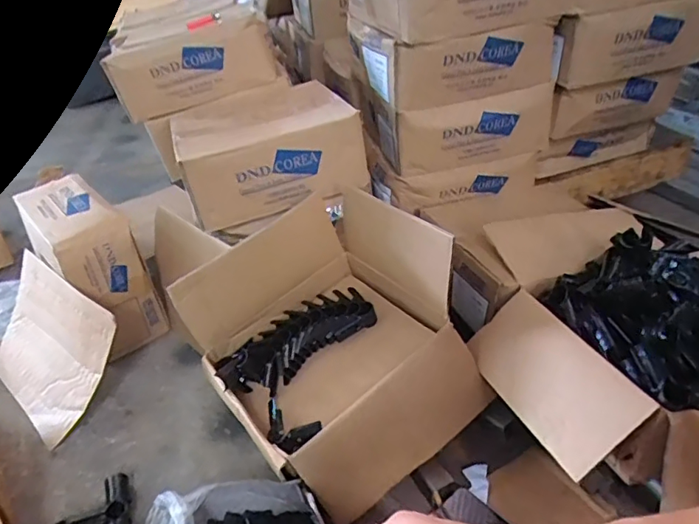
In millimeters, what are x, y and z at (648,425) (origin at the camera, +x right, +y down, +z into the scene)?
(350, 191, 631)

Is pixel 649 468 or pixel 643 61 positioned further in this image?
pixel 643 61

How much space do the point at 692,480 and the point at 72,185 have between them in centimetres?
119.7

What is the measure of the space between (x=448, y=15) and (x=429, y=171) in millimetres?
280

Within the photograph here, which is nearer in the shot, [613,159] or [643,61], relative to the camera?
[643,61]

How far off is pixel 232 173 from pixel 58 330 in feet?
1.466

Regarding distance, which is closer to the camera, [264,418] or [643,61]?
[264,418]

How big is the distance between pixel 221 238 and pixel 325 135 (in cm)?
27.8

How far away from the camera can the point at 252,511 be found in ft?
2.497

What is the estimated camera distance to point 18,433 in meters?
0.973

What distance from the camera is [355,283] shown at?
39.97 inches

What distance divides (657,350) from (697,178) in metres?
1.169

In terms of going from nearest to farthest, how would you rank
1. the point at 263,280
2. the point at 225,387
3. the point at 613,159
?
the point at 225,387, the point at 263,280, the point at 613,159

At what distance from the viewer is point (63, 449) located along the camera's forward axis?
3.002ft

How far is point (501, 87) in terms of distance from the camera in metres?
1.011

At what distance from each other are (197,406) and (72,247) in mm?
365

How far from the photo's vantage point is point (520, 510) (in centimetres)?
77.9

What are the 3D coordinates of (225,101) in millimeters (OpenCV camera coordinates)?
(-264, -342, 1146)

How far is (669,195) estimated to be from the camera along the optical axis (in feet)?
4.666

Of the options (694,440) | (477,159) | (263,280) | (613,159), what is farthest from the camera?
(613,159)

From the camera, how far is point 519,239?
94.3cm

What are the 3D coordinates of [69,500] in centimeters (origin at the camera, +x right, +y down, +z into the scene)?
(-43.6, 37.1, 83.9)

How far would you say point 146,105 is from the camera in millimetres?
1149
